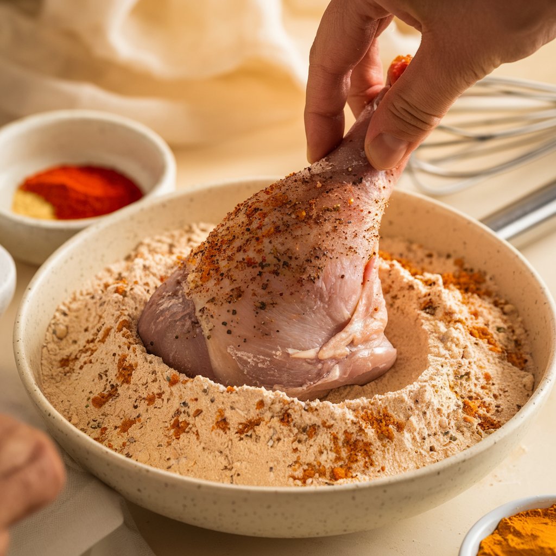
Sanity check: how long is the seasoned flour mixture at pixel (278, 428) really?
18.3 centimeters.
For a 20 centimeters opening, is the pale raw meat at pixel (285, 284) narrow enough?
Yes.
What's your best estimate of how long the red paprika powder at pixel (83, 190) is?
6.9 centimeters.
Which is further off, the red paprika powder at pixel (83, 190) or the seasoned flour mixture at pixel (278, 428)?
The red paprika powder.
